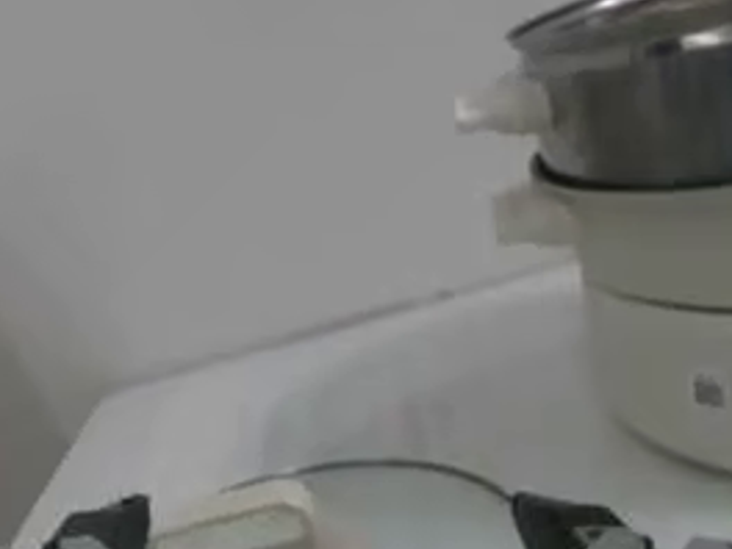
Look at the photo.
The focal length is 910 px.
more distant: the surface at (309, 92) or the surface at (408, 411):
surface at (309, 92)
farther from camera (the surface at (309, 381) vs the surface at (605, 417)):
surface at (309, 381)
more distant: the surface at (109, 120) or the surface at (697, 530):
surface at (109, 120)
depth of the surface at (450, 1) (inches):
29
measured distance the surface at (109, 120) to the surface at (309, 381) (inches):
11
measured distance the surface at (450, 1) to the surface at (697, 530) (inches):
19
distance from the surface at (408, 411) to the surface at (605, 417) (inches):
5
